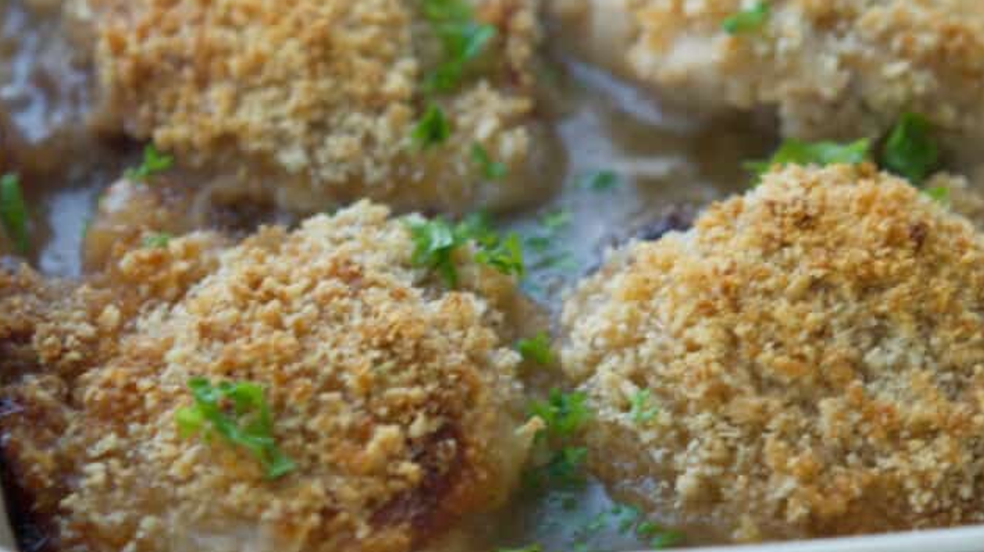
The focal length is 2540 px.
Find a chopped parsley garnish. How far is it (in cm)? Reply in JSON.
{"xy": [811, 155], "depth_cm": 43.6}
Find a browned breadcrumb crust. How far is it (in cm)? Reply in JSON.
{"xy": [879, 368], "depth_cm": 39.1}
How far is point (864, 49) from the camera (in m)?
0.442
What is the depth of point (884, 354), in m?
0.392
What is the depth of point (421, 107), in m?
0.441
